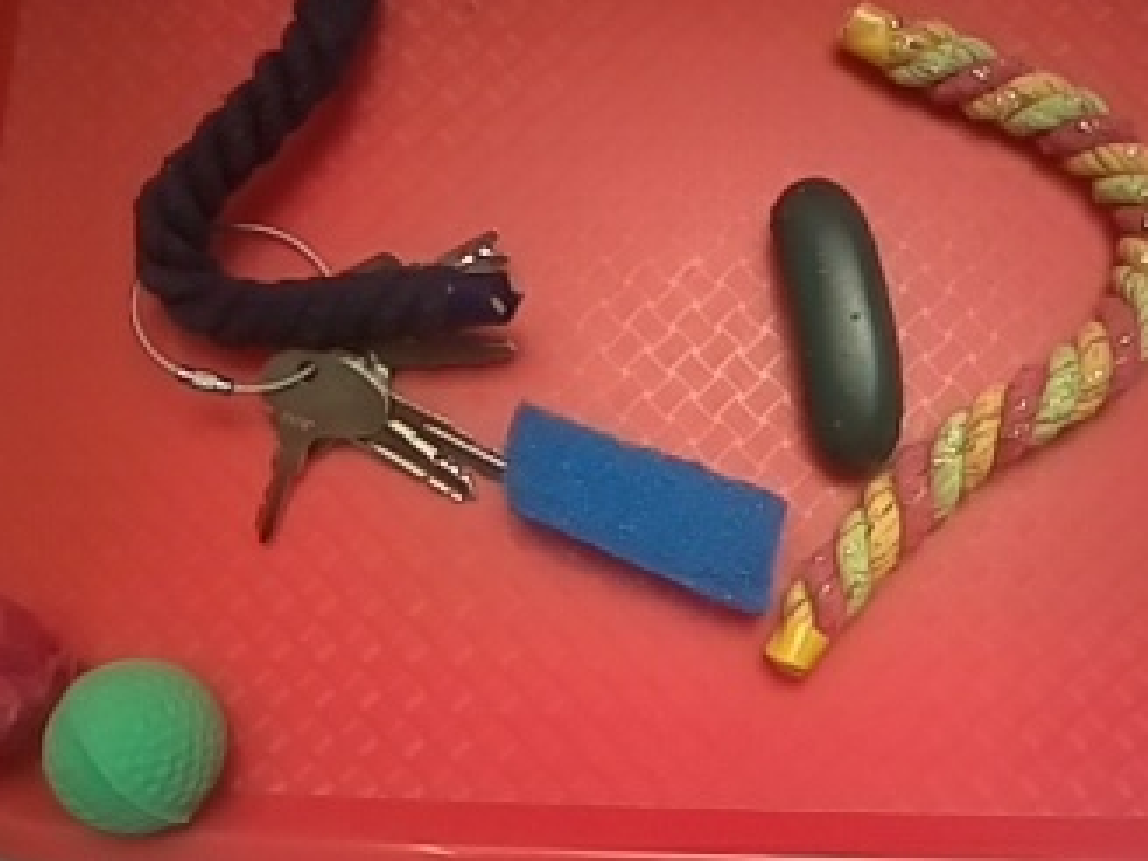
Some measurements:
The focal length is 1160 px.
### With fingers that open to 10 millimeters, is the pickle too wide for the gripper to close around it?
yes

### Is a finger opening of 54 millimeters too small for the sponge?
no

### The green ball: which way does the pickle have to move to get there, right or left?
left

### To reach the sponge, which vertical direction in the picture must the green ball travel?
up

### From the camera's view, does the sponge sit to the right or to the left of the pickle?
left

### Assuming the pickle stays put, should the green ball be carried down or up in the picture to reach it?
up

